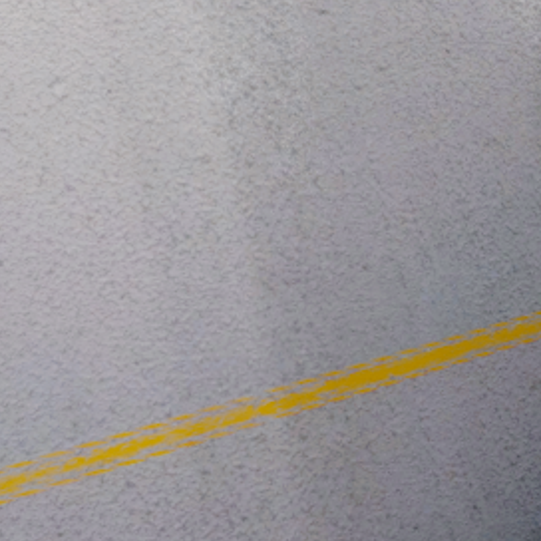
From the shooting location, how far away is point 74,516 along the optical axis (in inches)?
93.1

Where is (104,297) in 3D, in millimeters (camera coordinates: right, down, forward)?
(-533, 69, 2304)

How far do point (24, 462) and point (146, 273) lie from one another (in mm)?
693

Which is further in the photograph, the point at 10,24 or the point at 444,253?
the point at 444,253

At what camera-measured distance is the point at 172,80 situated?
2.25m

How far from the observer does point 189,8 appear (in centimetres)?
224

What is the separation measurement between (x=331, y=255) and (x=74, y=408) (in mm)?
990

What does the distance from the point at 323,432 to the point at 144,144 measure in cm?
122

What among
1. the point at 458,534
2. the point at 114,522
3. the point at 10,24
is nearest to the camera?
the point at 10,24

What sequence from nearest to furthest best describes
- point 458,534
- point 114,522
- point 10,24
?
point 10,24 → point 114,522 → point 458,534

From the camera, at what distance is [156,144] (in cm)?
227

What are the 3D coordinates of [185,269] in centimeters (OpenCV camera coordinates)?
(-27, -2, 233)

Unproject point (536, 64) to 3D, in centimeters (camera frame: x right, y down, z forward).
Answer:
(111, -86, 242)

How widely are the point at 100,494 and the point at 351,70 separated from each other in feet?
5.59

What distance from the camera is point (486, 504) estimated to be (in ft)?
8.43

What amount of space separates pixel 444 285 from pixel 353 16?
3.62ft

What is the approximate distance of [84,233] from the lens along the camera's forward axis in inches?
89.5

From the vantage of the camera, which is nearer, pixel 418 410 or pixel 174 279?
pixel 174 279

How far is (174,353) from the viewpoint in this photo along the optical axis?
235 centimetres

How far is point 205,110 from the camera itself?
7.48 ft

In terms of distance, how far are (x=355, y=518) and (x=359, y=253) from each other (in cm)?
98

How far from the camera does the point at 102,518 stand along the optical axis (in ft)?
7.80

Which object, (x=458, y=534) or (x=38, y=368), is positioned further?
(x=458, y=534)
